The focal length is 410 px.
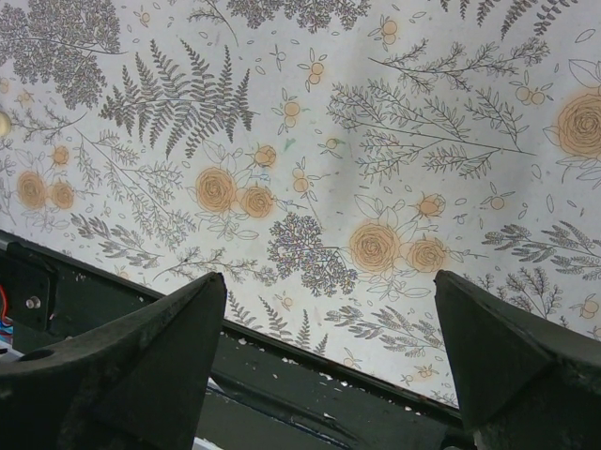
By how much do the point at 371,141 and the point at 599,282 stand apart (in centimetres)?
19.2

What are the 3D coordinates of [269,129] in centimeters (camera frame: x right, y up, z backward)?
(-2.4, 7.8, -33.5)

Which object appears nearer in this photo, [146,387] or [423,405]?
[146,387]

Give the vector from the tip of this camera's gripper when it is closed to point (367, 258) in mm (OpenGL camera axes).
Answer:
(43, -7, -175)

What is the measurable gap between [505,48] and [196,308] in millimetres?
267

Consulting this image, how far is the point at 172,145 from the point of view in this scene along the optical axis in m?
0.37

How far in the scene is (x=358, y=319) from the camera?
1.096 feet

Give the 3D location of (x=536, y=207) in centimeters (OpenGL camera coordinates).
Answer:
(16.7, 1.2, -27.5)

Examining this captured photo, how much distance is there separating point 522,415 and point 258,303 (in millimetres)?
300

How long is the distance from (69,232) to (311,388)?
288 millimetres

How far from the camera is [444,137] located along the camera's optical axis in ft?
0.95

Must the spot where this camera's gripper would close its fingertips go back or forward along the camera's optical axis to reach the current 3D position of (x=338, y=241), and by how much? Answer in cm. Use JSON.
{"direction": "forward", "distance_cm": 18.1}

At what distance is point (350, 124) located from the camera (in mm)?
312

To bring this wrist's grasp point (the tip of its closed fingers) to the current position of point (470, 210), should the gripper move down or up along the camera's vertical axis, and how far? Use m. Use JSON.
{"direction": "up", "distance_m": 0.031}

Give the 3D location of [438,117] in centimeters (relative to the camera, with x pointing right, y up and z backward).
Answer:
(10.0, 7.8, -28.9)

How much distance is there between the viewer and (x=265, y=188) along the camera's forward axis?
1.132 ft

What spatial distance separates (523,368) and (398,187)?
239 millimetres

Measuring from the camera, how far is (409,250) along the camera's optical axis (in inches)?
12.24

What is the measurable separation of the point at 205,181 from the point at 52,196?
179 mm

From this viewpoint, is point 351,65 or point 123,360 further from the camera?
point 351,65

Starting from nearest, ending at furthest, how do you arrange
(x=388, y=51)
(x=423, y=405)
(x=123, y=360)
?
(x=123, y=360) < (x=388, y=51) < (x=423, y=405)

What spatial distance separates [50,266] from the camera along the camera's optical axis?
0.44 m

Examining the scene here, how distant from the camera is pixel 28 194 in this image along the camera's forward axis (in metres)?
0.44

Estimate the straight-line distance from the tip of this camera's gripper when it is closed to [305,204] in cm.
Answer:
18.9

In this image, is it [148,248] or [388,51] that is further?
[148,248]

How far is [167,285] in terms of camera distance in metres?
0.40

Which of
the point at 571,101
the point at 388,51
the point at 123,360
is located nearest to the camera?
the point at 123,360
